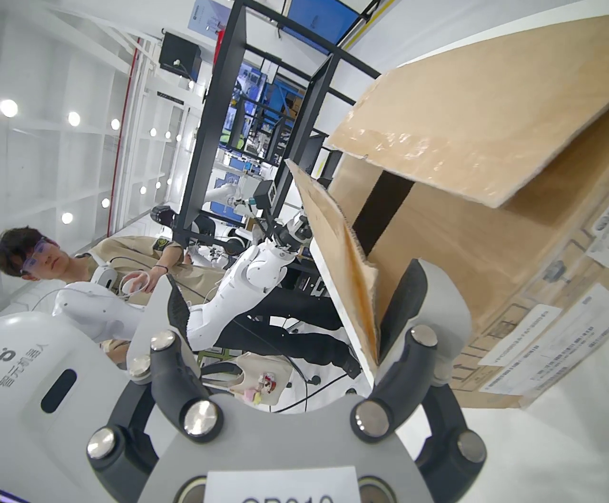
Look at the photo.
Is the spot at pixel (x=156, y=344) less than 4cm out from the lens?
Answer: no
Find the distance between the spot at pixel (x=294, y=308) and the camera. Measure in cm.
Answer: It's roughly 100.9cm from the lens.
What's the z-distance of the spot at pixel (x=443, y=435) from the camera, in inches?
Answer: The depth is 2.7in.
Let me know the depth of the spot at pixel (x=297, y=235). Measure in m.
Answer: I'd estimate 0.458m.
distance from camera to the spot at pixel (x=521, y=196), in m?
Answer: It's 0.114m away.
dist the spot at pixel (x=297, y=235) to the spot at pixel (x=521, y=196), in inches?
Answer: My estimate is 14.3in.
